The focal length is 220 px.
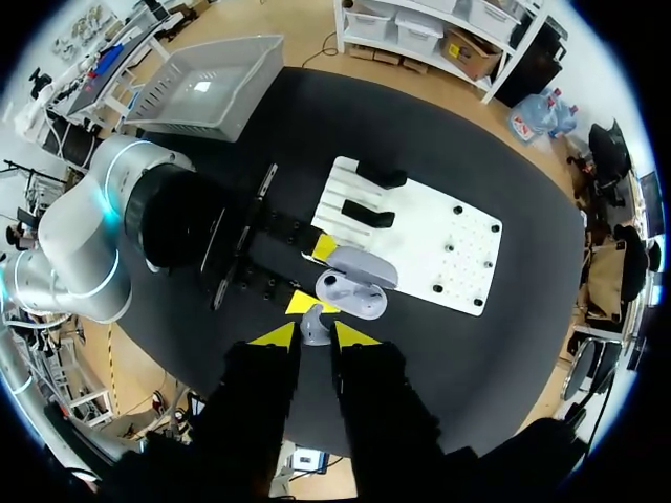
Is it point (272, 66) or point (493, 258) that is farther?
point (272, 66)

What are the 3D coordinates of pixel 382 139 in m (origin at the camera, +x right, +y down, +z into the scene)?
(0.094, -0.167, 0.317)

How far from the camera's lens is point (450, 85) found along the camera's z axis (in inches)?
43.74

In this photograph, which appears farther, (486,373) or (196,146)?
(196,146)

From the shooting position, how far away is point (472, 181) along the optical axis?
29.7 centimetres

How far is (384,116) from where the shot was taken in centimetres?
32.1

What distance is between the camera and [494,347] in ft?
0.869

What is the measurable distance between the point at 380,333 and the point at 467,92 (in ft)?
5.888

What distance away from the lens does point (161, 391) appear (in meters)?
1.084

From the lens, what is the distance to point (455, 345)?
0.901 ft

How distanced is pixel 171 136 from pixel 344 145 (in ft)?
1.222

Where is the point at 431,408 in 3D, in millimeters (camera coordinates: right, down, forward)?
(184, 278, 265)

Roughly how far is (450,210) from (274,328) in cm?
31.3

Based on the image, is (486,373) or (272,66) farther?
(272,66)

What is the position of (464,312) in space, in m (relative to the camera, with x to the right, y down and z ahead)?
(0.218, 0.105, 0.278)

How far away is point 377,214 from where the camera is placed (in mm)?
277

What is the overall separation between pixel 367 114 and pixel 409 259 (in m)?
0.246

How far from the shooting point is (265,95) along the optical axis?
13.59 inches

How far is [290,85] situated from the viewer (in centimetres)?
34.4

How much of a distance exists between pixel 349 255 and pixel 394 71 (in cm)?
167.8

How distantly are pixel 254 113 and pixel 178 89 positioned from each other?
0.975ft
